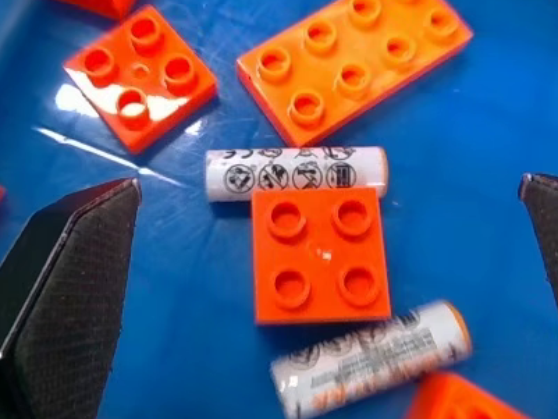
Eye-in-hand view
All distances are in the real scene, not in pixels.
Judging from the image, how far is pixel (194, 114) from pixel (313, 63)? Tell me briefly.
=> Between pixel (194, 114) and pixel (313, 63), the distance is 38mm.
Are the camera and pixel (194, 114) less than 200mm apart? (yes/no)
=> yes
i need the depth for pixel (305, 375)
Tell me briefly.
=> The depth at pixel (305, 375) is 130mm.
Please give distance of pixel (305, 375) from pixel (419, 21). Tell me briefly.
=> distance from pixel (305, 375) to pixel (419, 21) is roughly 105mm
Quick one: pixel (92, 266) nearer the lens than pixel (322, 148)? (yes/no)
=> yes
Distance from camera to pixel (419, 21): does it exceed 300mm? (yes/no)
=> no
